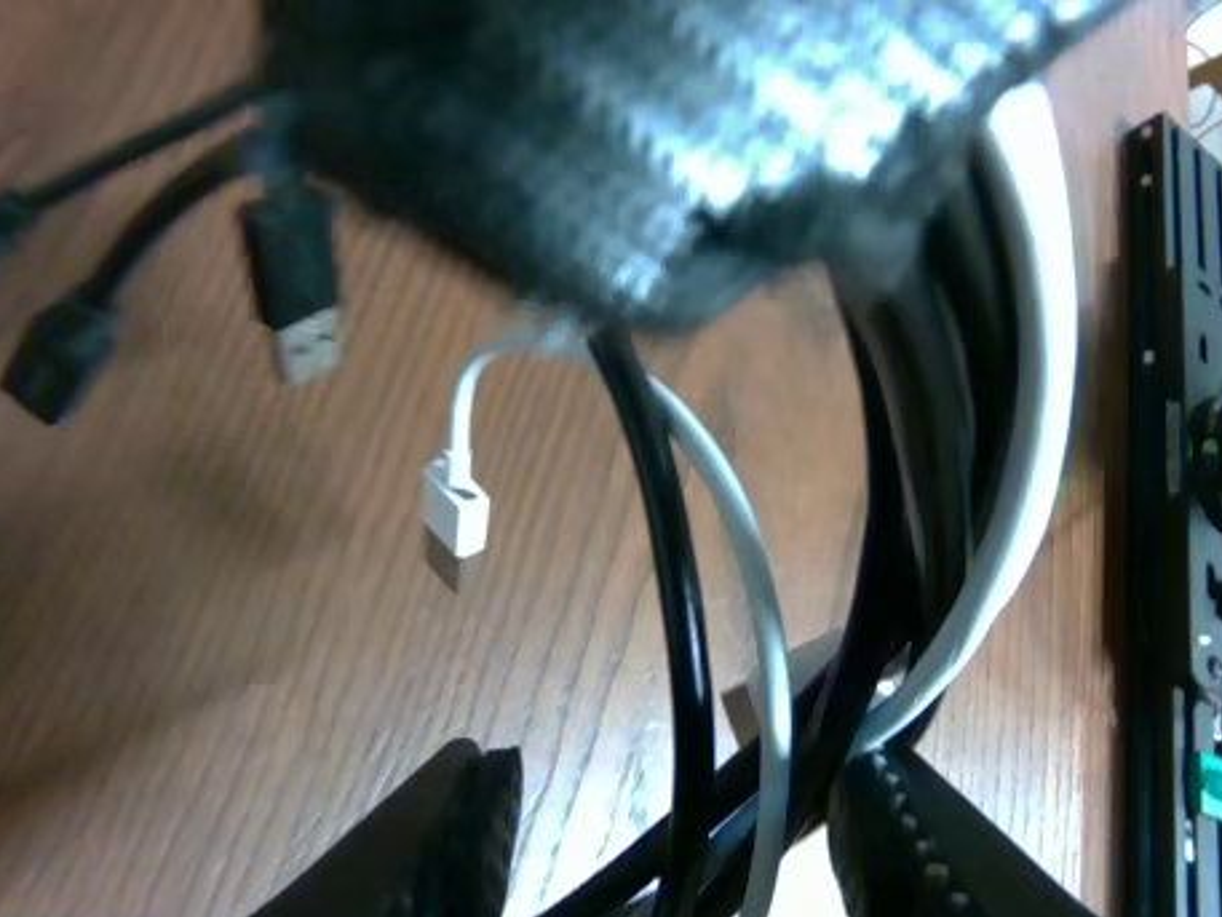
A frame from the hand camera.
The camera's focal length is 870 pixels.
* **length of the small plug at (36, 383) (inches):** 1.0
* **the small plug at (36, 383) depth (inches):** 7.0
